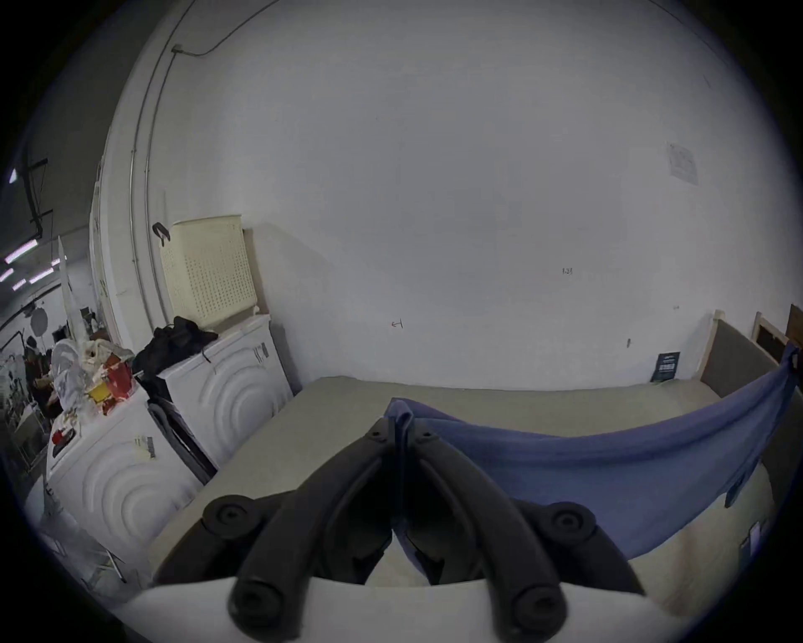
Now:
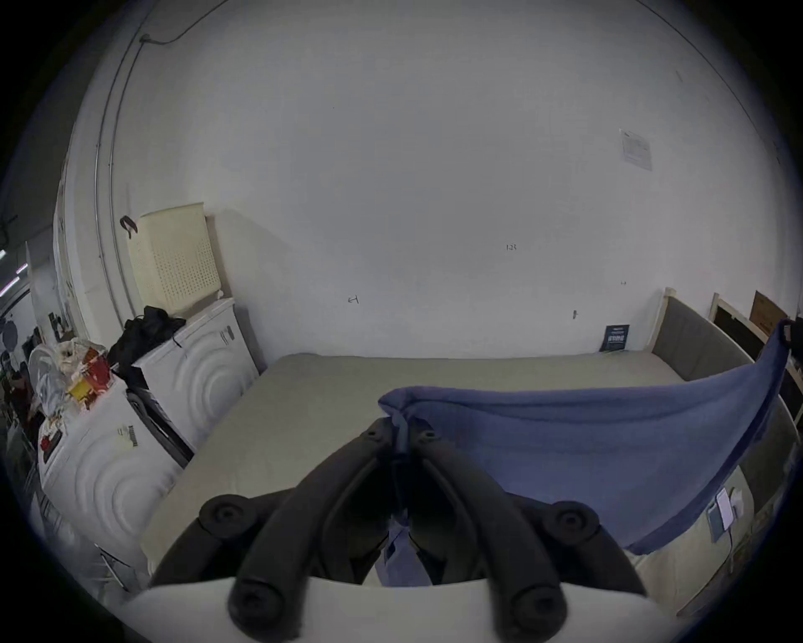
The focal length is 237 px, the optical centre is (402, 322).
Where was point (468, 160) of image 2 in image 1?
[520, 174]
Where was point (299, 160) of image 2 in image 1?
[341, 174]
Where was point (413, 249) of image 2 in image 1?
[463, 271]
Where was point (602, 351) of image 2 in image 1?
[653, 381]
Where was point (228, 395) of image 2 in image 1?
[258, 414]
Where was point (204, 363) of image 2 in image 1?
[234, 379]
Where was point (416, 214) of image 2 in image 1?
[467, 233]
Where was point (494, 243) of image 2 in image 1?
[549, 265]
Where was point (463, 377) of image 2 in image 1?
[512, 411]
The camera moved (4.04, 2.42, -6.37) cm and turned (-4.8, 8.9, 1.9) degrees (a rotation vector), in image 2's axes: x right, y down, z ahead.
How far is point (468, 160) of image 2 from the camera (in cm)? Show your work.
Same point in image 1: (520, 174)
Lens distortion: too large to triangulate
Estimated depth ≈ 68.4 cm
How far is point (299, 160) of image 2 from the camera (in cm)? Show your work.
Same point in image 1: (341, 174)
Lens distortion: too large to triangulate
Estimated depth ≈ 73.7 cm
